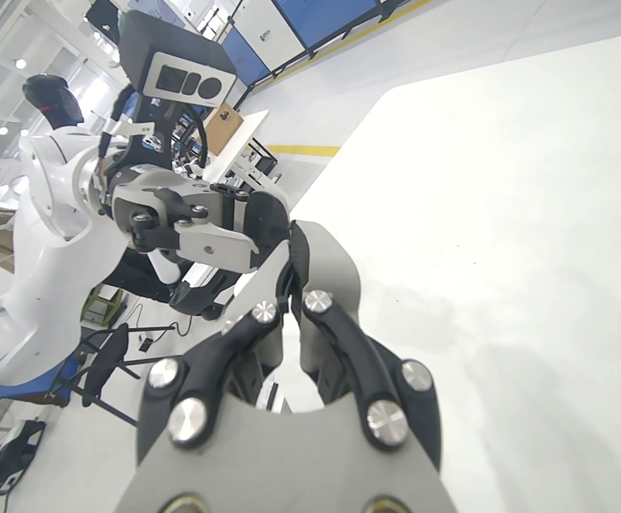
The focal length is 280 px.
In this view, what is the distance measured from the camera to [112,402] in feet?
8.007

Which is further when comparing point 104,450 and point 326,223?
point 104,450

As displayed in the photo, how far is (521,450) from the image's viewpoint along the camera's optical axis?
0.206m

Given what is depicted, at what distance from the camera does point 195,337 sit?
2.008 metres

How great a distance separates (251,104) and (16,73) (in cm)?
388.7

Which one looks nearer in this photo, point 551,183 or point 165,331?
point 551,183

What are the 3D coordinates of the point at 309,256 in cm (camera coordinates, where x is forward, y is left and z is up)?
(9.9, 0.0, 0.1)

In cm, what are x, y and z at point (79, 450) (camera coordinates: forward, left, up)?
(241.8, 220.0, -183.4)

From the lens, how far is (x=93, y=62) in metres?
3.966

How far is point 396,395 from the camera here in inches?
2.51

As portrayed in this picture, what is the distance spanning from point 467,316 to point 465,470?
0.125 metres

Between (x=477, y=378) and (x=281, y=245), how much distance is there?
22.8 centimetres

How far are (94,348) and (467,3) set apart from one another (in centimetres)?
368.3

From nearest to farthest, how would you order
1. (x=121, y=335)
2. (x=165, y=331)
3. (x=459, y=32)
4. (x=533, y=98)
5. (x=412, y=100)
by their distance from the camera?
(x=533, y=98), (x=412, y=100), (x=459, y=32), (x=121, y=335), (x=165, y=331)

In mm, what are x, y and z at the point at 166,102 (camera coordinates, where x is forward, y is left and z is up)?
(177, 105, 114)

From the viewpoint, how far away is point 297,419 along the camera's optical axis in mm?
62

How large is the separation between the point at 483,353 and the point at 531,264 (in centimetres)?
9.5

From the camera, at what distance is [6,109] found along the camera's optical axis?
3.961 metres

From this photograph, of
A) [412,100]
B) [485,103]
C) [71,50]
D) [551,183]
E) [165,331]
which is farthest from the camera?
[71,50]

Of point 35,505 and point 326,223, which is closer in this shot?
point 326,223

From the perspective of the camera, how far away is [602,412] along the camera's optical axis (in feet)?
0.628

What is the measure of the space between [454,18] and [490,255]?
2185mm

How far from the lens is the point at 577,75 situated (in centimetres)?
31.5
